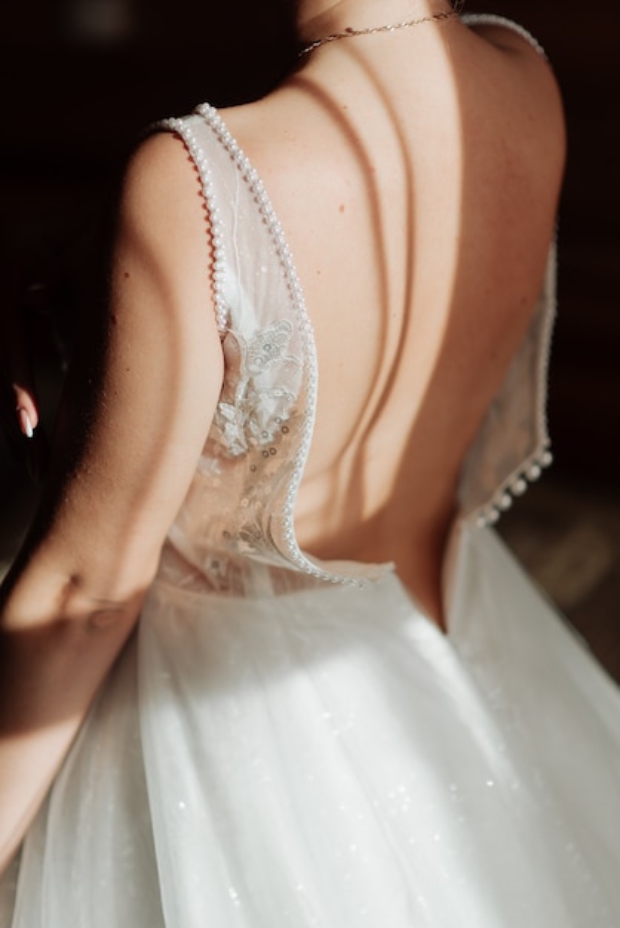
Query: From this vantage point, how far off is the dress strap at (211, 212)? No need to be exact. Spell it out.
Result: One thousand thirty-four millimetres
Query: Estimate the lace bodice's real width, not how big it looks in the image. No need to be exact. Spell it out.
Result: Three hundred thirty-four millimetres
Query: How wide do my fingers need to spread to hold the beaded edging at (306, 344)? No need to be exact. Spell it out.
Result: Seven millimetres
